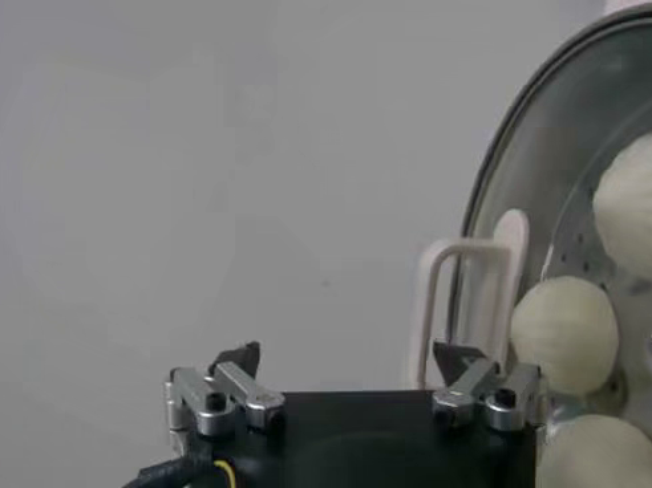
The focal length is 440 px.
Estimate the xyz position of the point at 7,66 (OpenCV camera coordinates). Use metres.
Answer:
(-0.409, -0.227, 0.554)

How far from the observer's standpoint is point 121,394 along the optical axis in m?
0.581

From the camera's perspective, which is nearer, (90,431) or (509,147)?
(509,147)

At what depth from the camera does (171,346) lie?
574 millimetres

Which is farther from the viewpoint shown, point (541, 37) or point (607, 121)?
point (541, 37)

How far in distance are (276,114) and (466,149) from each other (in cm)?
24.7

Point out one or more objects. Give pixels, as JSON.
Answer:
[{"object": "clear glass cover", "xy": [640, 199]}]

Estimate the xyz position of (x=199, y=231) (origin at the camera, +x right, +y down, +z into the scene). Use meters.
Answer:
(-0.163, -0.016, 0.562)

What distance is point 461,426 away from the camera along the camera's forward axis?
154 millimetres

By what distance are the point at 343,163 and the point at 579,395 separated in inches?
14.67

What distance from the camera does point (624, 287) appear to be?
264 mm

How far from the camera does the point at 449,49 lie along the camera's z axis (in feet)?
1.821

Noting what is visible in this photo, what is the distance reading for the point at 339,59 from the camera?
21.74 inches

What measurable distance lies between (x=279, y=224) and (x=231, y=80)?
192 mm

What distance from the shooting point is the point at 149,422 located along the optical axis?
0.583 meters

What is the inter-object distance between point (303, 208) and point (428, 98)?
21.2 cm

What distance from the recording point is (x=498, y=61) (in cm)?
55.9
